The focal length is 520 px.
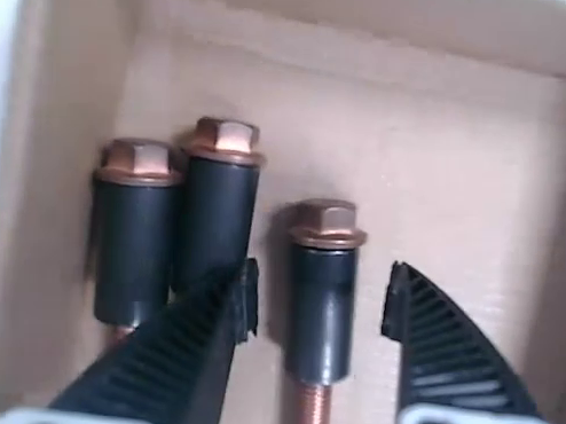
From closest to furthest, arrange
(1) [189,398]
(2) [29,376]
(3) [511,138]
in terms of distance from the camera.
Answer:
(1) [189,398] → (2) [29,376] → (3) [511,138]

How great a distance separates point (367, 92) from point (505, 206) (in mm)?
49

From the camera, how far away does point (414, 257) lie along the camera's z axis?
14.0 centimetres

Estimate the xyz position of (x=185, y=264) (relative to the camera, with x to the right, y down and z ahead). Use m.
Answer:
(-0.023, 0.012, 0.122)

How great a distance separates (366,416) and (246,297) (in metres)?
0.056

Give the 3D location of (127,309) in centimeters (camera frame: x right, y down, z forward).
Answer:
(-3.6, 2.3, 12.1)

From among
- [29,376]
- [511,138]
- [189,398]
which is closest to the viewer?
[189,398]

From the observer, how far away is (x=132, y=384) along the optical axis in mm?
89

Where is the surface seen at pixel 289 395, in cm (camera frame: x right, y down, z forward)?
(0.2, 5.1, 14.5)

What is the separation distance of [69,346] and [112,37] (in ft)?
0.255

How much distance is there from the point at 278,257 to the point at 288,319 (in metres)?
0.016

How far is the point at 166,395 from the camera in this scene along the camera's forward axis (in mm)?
87

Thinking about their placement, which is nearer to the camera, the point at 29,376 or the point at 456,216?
the point at 29,376

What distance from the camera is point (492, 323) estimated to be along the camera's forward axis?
0.477ft

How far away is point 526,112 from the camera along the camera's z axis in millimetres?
134

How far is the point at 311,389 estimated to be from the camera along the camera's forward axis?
13.7 cm

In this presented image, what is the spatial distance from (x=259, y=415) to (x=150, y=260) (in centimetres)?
5.6

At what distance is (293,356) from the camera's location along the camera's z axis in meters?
0.134

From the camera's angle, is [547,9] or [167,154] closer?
[547,9]

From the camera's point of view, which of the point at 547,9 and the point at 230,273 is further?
the point at 230,273

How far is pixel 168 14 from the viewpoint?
0.125m

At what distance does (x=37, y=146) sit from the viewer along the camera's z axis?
0.095m

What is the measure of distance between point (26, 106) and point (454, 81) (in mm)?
99
